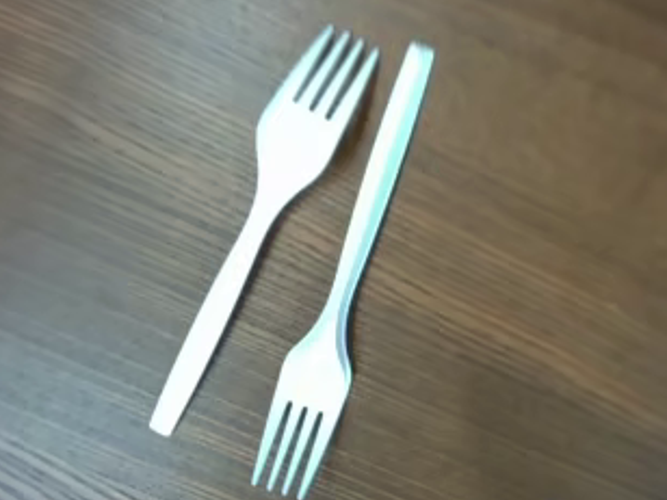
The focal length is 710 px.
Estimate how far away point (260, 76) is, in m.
0.254
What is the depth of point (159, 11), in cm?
25.3
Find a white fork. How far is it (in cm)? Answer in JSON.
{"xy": [319, 98], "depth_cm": 24.1}
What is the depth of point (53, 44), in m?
0.258
